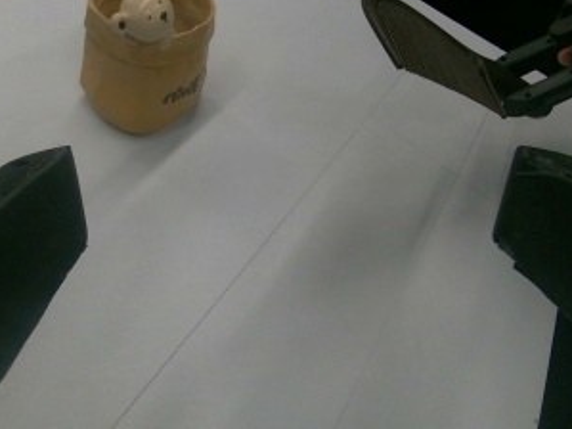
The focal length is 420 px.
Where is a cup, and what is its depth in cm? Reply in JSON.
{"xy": [148, 50], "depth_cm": 23.1}
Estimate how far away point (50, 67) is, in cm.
30.0
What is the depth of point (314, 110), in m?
0.35
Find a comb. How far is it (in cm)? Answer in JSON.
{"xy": [433, 50], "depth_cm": 18.7}
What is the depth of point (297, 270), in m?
0.27
